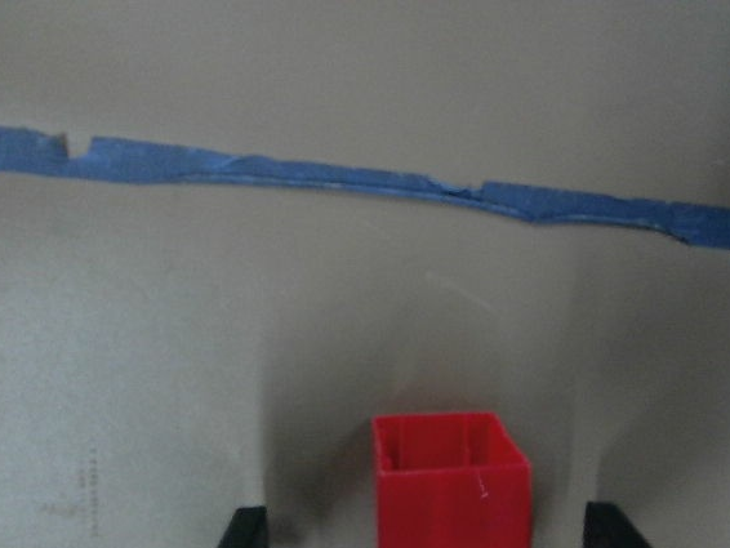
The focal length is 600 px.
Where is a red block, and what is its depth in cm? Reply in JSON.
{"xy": [452, 473], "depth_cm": 11.9}
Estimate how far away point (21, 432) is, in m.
0.15
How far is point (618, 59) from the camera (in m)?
0.14
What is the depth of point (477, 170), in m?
0.14
